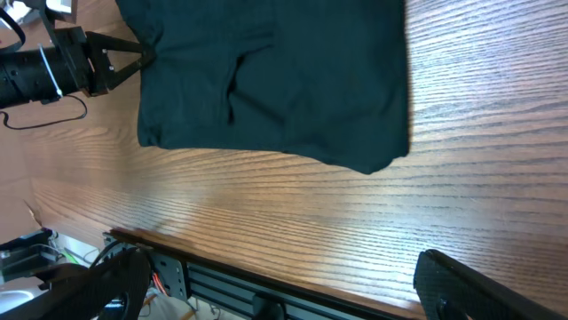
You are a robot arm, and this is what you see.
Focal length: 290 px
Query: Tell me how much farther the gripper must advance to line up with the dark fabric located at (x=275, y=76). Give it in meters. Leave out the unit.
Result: 0.237
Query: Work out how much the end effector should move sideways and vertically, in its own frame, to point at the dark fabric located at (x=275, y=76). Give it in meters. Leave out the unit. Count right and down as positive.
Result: -0.008, -0.025
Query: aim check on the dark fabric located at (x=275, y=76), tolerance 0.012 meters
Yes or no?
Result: No.
